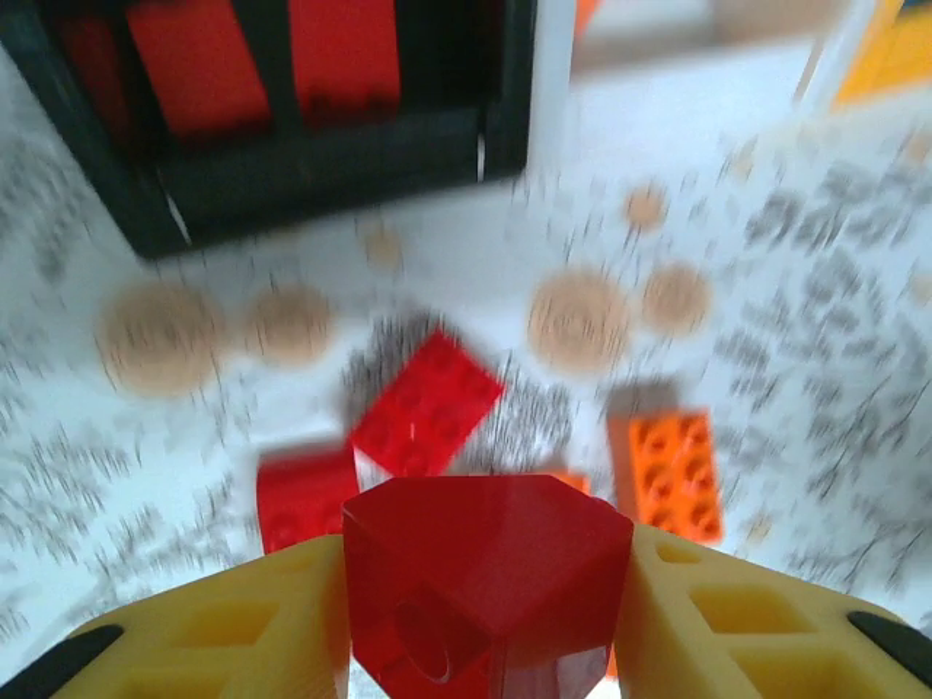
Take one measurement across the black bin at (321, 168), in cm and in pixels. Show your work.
Physical span ≈ 12.0 cm
Opposite edges: (57, 129), (527, 129)
Apparent span = 527 − 57 = 470 px
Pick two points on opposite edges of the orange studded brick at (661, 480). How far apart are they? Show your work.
Physical span ≈ 3.6 cm
Opposite edges: (614, 486), (717, 473)
Apparent span = √((717 − 614)² + (486 − 473)²) = 104 px
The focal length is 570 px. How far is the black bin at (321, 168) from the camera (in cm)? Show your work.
Depth = focal length × physical span ÷ apparent span = 570 × 12.0 ÷ 470 = 14.6 cm
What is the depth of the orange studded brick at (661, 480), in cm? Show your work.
Depth = focal length × physical span ÷ apparent span = 570 × 3.6 ÷ 104 = 19.7 cm
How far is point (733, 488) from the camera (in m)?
0.226
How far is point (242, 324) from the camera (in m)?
0.194
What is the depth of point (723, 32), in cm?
22.8
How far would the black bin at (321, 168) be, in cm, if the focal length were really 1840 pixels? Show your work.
Depth = focal length × physical span ÷ apparent span = 1840 × 12.0 ÷ 470 = 47.0 cm
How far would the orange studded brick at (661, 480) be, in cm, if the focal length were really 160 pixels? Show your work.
Depth = focal length × physical span ÷ apparent span = 160 × 3.6 ÷ 104 = 5.5 cm
